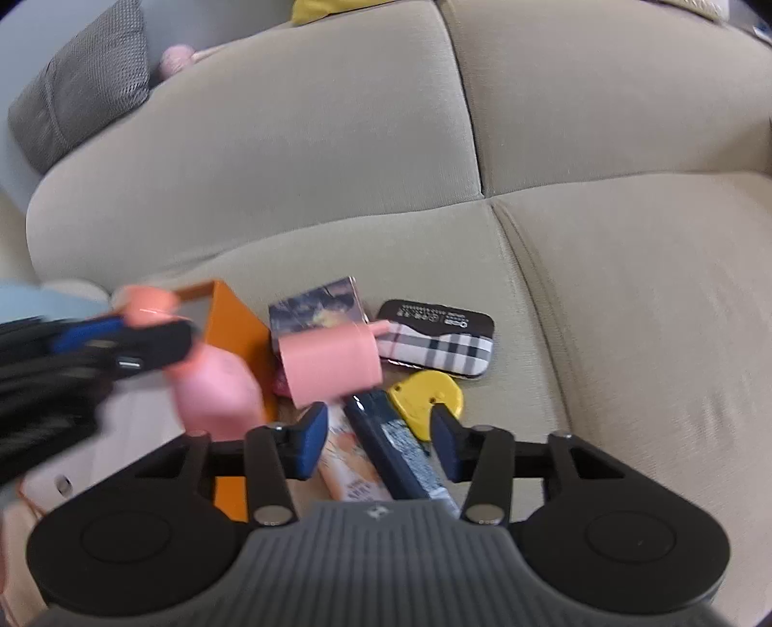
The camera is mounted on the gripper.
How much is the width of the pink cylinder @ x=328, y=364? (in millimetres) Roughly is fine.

73mm

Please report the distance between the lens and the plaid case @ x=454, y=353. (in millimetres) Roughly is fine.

291mm

